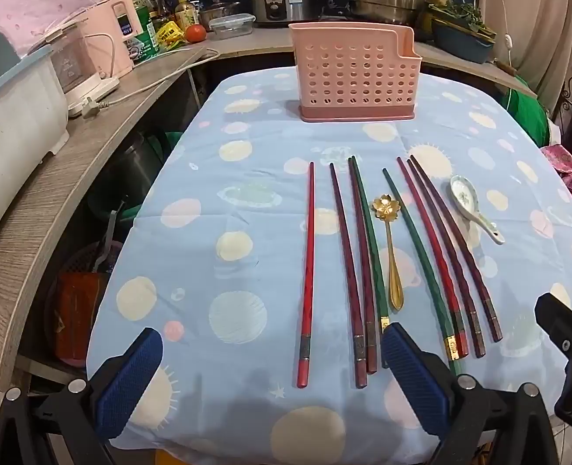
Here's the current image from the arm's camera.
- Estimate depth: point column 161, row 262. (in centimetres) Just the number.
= 24.8
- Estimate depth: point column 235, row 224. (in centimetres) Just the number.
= 26.9
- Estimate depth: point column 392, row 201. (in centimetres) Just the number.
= 26.2
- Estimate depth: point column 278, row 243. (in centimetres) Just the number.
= 25.2
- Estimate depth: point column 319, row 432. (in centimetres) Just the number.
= 15.0
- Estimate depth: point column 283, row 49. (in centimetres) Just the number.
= 57.9
